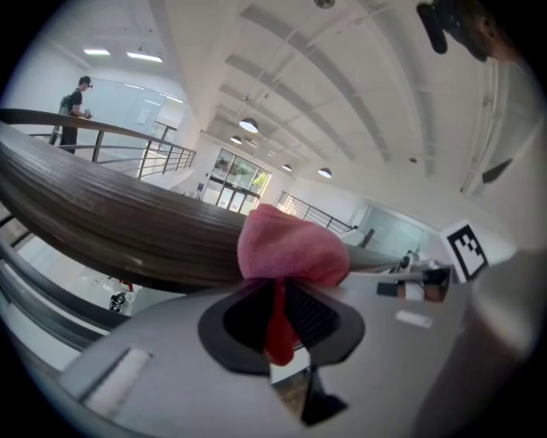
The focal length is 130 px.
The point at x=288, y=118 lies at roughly 3.996 meters from the camera.
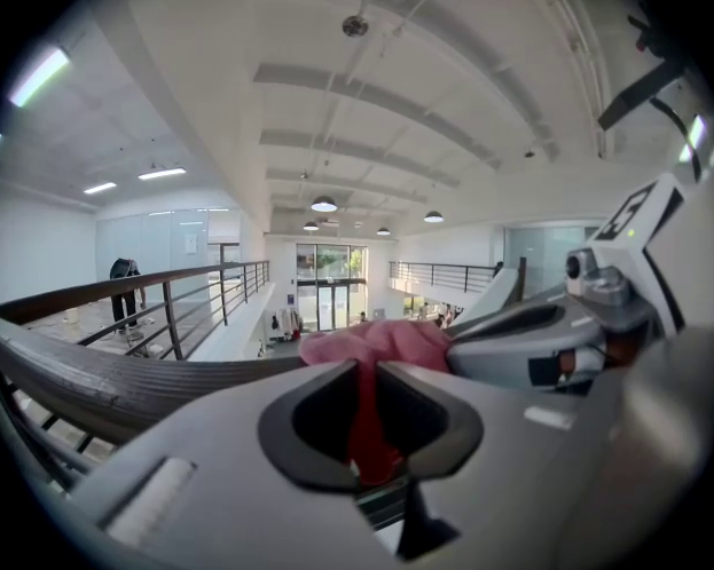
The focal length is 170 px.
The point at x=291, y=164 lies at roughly 3.620 meters from the camera.
